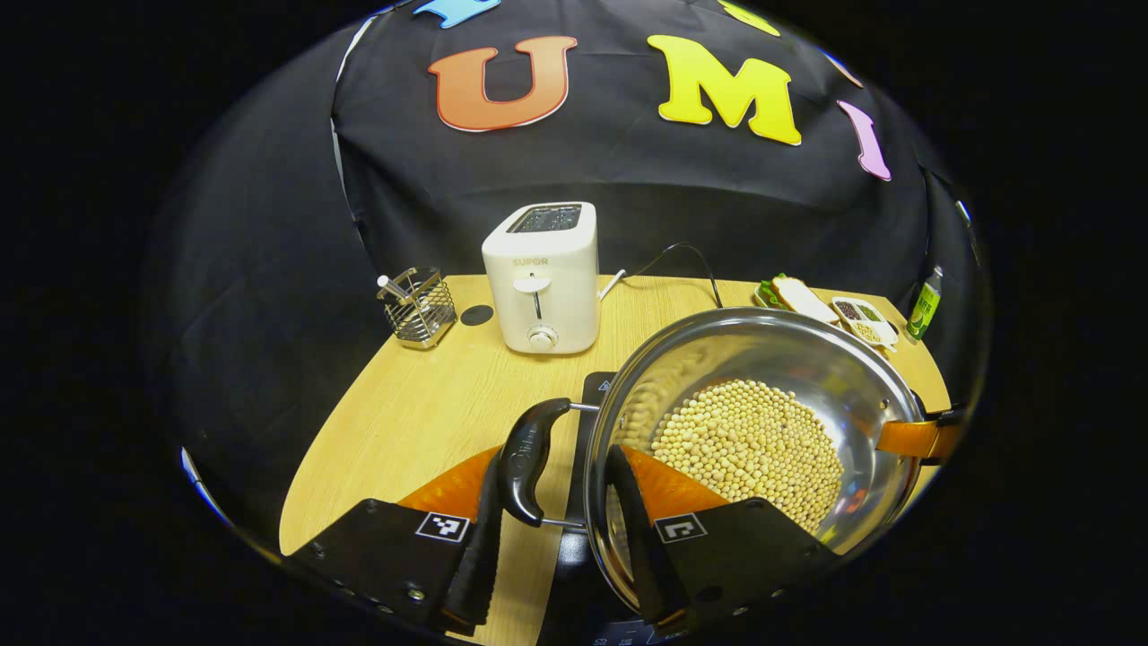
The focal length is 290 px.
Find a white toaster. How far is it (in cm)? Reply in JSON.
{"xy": [540, 249], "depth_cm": 26.2}
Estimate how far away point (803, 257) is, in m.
0.502
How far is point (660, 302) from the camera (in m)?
0.442
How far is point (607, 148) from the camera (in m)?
0.434
